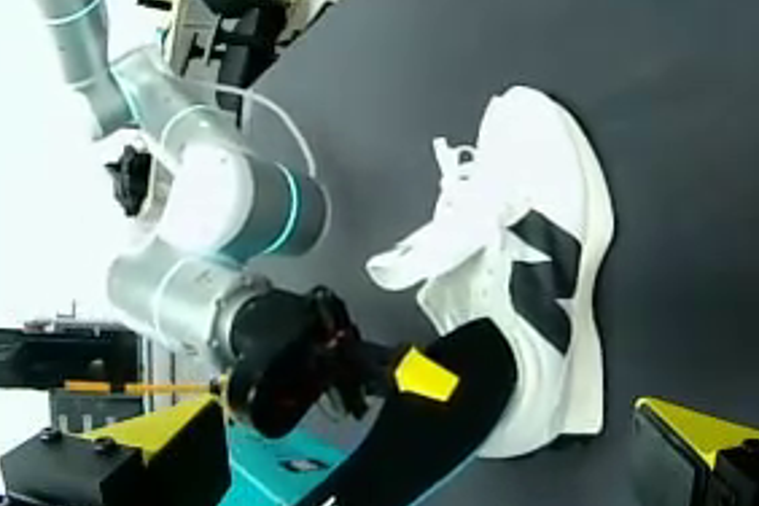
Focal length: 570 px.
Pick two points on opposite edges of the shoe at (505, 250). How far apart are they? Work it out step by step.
True size ≈ 24.9 cm
Edges: (437, 140), (604, 410)
Size in pixels = √((604 - 437)² + (410 - 140)²) = 317 px
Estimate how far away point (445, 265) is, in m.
0.37
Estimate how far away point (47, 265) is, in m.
2.65
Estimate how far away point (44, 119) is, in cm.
275.0
